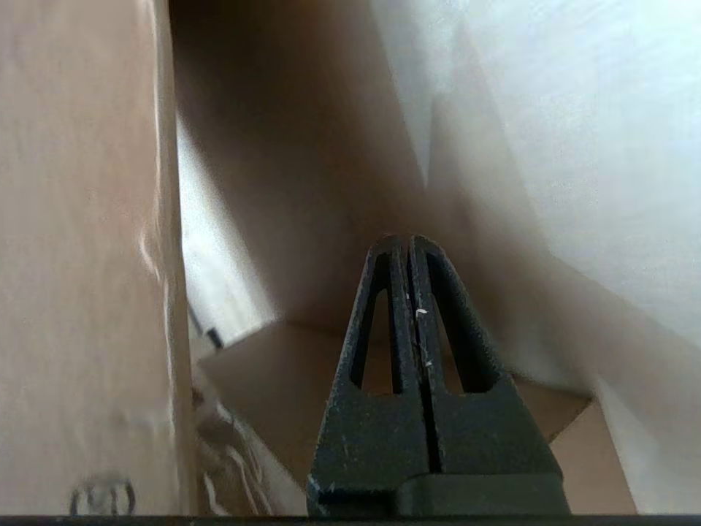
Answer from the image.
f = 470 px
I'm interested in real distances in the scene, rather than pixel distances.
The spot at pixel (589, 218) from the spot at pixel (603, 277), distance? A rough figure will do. Around 21 mm
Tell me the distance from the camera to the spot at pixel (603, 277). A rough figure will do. Around 152 mm
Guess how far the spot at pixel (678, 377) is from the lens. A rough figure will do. Around 147 mm
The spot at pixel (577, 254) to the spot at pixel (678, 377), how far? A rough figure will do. Around 50 mm
